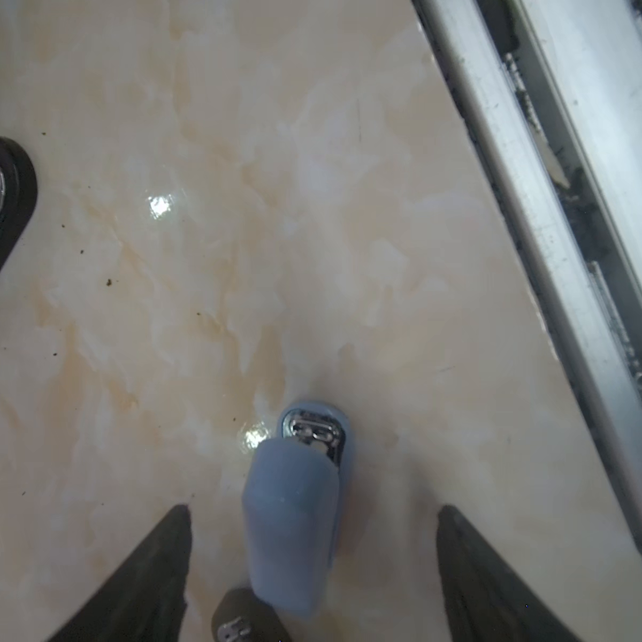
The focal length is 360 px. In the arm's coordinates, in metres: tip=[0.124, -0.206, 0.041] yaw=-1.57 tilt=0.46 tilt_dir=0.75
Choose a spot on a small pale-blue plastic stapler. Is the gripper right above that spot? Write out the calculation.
Small pale-blue plastic stapler: at (291, 511)
Spot straight below the gripper: (308, 528)
Gap right in the picture ≈ -0.004 m
Gap up in the picture ≈ 0.006 m
Picture right, in the arm's axes = (cos(yaw), sin(yaw)) = (cos(-1.57), sin(-1.57)) = (0.001, -1.000)
Picture up, in the arm's axes = (-sin(yaw), cos(yaw)) = (1.000, 0.001)
Move = gap right · picture right + gap up · picture up = -0.004 · (0.001, -1.000) + 0.006 · (1.000, 0.001) = (0.006, 0.004) m
New position = tip + move = (0.124, -0.206) + (0.006, 0.004) = (0.130, -0.202) m
Length of the move = √(0.006² + 0.004²) = 0.007 m
Lined up (within 0.02 m)? 0.007 < 0.02, so yes
